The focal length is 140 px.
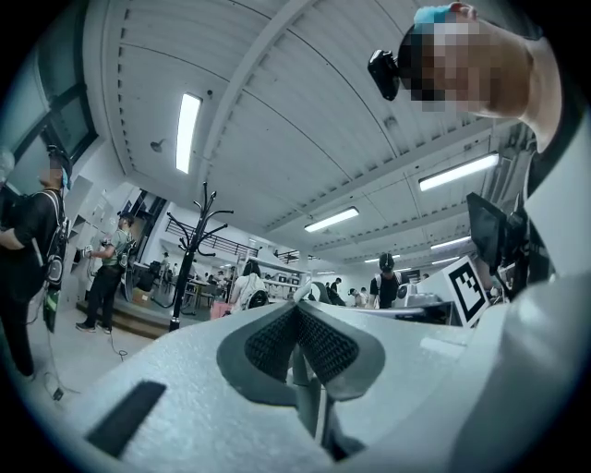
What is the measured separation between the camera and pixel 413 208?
2.35 m

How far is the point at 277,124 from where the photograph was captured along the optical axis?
1.36 meters

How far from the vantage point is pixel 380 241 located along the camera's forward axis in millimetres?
3826

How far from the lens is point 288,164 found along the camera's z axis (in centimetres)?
191.9

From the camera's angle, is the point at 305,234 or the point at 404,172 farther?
the point at 305,234

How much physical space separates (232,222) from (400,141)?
3808 mm

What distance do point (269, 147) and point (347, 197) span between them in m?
1.46

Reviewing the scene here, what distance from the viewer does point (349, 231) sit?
11.754 ft

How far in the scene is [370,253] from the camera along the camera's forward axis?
471.0 cm

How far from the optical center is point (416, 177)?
5.586 ft

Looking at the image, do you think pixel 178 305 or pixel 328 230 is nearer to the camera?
pixel 178 305

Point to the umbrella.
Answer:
[307, 393]

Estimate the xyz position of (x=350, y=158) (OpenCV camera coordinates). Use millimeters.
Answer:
(729, -1012, 1684)

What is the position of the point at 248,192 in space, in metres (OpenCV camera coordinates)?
(-0.922, -0.791, 2.572)

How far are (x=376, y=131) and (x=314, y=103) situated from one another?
0.77 meters

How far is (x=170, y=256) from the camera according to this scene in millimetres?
5818

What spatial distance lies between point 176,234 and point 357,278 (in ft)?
30.08

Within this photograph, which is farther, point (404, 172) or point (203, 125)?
point (404, 172)
